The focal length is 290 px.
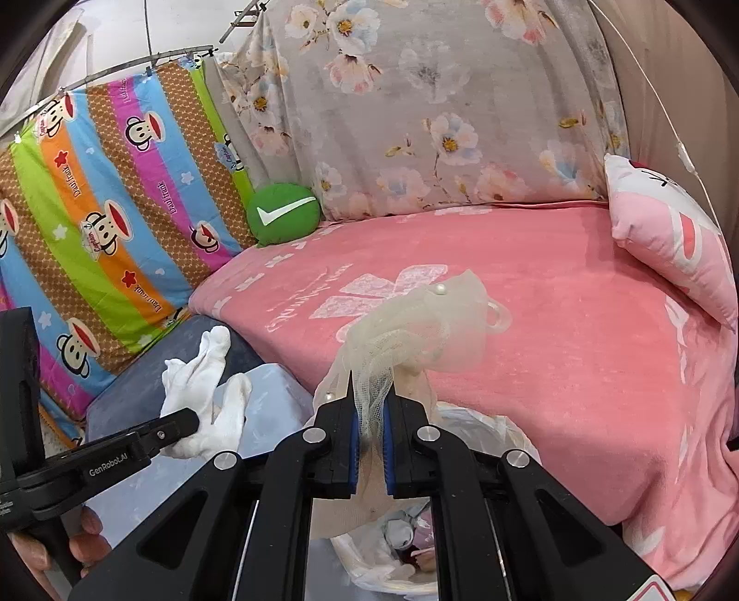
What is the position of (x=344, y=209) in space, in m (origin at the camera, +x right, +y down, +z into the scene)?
(-0.116, -0.445, 1.196)

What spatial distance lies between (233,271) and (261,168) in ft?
1.754

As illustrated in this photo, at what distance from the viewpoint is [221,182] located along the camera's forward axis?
1081 millimetres

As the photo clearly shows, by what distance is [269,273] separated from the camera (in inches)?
36.92

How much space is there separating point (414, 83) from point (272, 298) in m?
0.769

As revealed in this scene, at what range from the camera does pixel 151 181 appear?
800mm

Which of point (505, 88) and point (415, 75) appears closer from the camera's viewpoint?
point (505, 88)

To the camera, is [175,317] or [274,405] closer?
[274,405]

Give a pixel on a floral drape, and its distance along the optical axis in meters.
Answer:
(416, 116), 0.732 meters

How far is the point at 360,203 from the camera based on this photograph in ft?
3.749

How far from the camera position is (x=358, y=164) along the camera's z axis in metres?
0.986

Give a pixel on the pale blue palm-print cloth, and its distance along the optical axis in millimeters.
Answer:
[273,393], 507 millimeters

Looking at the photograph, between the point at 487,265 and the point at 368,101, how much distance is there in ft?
2.260

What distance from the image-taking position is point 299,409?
0.479 meters

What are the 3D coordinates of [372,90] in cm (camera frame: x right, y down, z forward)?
(0.3, -71.9, 73.2)

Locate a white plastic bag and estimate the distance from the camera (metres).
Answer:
[485,430], 0.315 metres

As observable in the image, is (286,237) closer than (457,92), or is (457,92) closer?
(457,92)

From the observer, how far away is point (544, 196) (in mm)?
684

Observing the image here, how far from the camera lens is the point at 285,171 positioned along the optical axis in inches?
47.37

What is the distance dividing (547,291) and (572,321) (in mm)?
88
